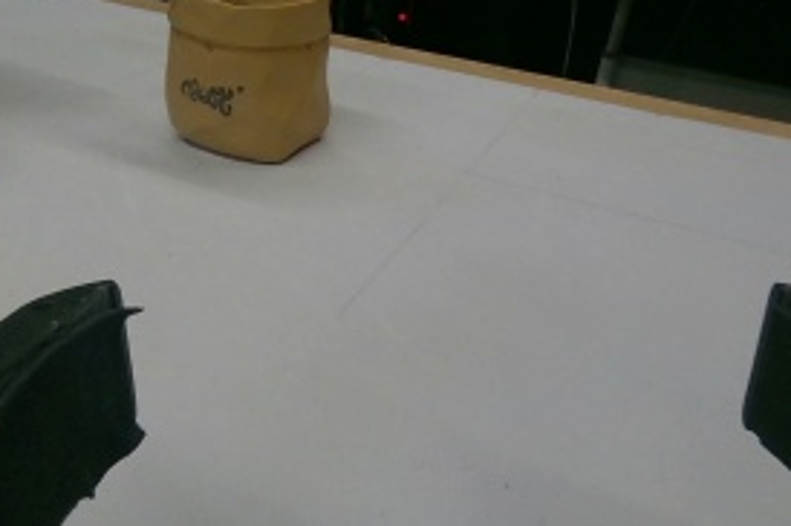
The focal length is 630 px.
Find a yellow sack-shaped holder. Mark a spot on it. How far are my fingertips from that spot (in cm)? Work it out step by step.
Where the fingertips would meet: pixel (435, 322), depth ~ 11.2 cm
Yellow sack-shaped holder: pixel (249, 105), depth ~ 30.0 cm
Ahead = object depth - fingertip depth = 30.0 - 11.2 = 18.8 cm
Right of the fingertips ~ -7.4 cm
Down from the fingertips ~ -9.3 cm
Straight-line distance = sqrt(ahead**2 + right**2 + down**2) = sqrt(18.8**2 + (-7.4)**2 + (-9.3)**2) = 22.2 cm
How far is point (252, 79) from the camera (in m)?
0.293
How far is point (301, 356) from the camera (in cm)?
20.8
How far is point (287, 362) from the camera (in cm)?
20.5
